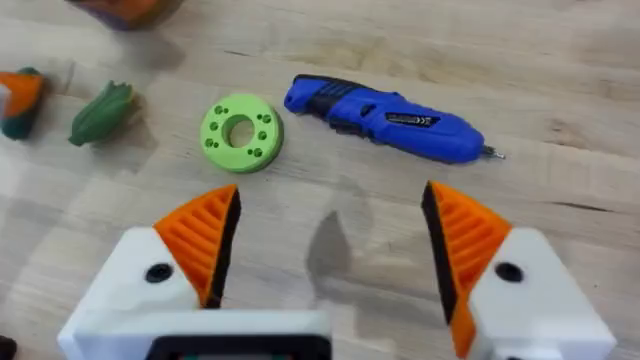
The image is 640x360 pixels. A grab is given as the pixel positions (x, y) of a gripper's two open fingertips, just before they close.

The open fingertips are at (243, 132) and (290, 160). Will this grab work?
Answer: Yes

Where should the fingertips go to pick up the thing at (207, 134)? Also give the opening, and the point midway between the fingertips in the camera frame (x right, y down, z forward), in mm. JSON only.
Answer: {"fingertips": [[230, 188], [242, 130]], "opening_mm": 67, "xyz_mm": [-99, -17, 411]}

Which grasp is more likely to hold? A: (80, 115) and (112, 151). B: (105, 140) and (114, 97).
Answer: A

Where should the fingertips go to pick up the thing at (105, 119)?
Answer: [[102, 86], [140, 129]]

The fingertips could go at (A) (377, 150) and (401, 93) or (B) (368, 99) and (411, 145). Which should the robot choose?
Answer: A

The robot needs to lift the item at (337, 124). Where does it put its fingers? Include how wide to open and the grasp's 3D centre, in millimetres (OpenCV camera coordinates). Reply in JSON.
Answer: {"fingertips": [[369, 152], [391, 86]], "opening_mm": 76, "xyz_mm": [60, -59, 388]}

